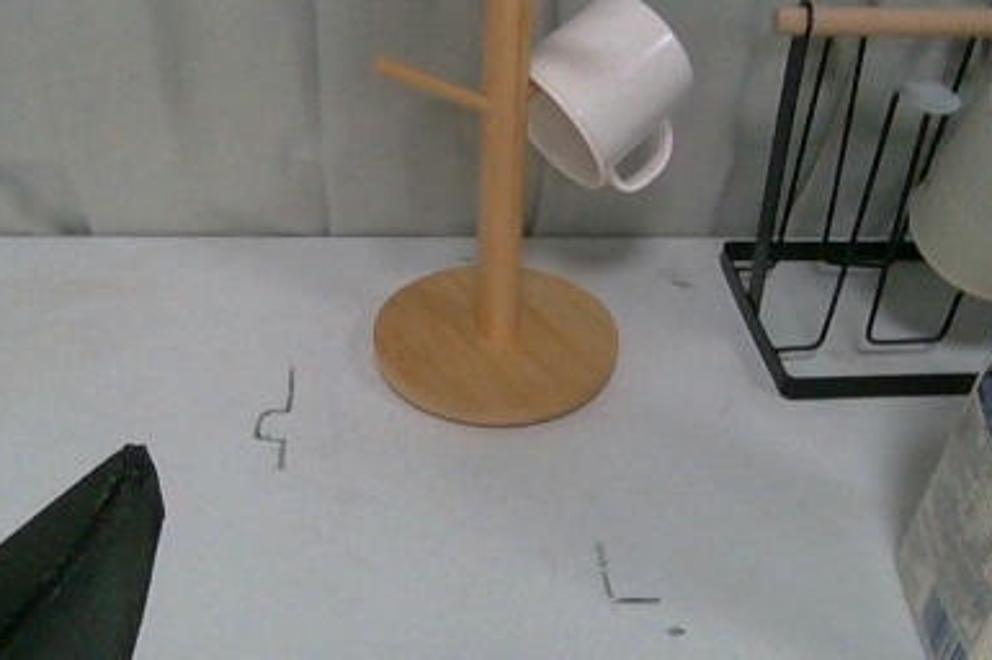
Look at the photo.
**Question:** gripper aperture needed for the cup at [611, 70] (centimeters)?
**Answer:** 8.6 centimeters

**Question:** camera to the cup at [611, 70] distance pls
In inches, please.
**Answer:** 18.2 inches

